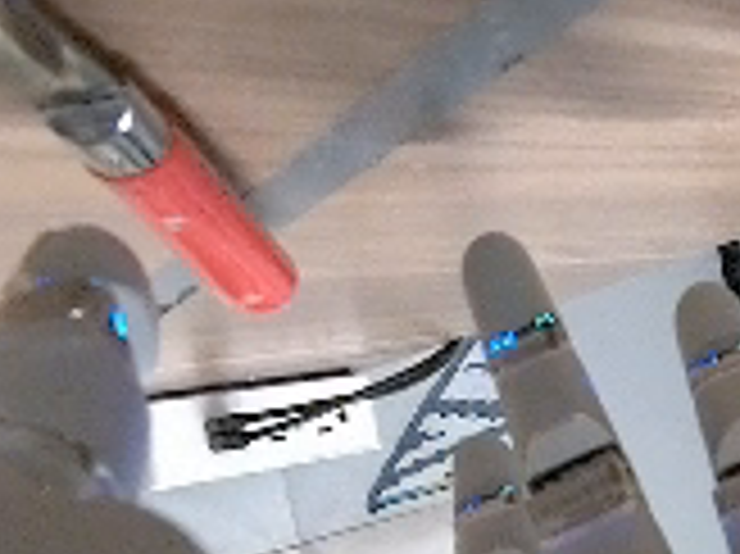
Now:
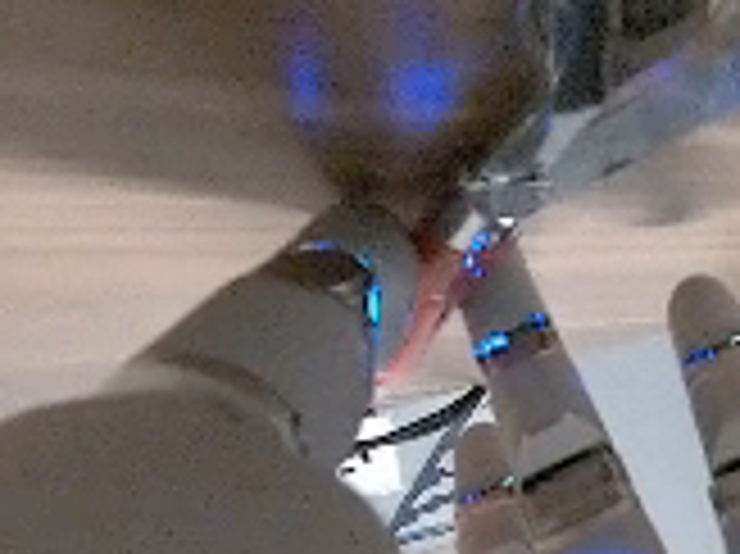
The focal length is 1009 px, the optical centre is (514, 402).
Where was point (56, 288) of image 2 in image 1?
out of view
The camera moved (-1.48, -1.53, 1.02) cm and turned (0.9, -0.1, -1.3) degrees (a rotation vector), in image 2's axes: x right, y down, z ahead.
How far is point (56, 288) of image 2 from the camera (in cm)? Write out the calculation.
In image 1: out of view, so can't triangulate
Depth by eye: about 17.3 cm
